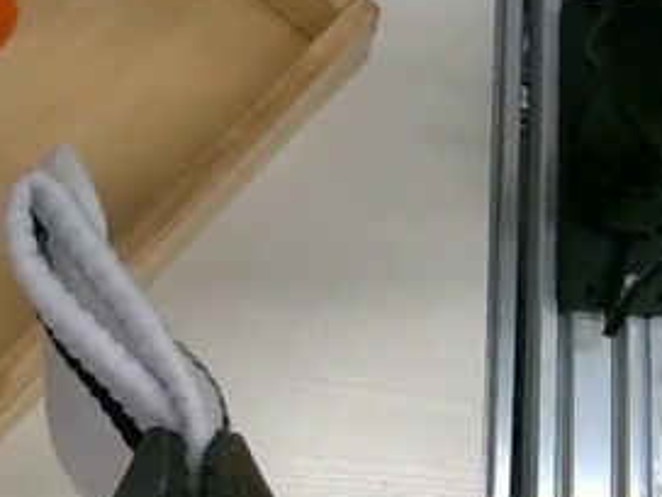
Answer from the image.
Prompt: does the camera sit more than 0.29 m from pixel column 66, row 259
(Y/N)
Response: N

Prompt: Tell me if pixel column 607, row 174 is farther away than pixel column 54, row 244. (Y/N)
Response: Y

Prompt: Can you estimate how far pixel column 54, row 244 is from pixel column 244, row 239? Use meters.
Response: 0.380 m

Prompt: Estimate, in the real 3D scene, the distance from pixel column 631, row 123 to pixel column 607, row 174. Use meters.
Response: 0.052 m

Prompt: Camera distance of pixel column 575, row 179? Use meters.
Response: 0.559 m

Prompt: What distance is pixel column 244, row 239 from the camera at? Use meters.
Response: 0.538 m

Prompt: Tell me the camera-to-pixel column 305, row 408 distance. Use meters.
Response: 0.508 m

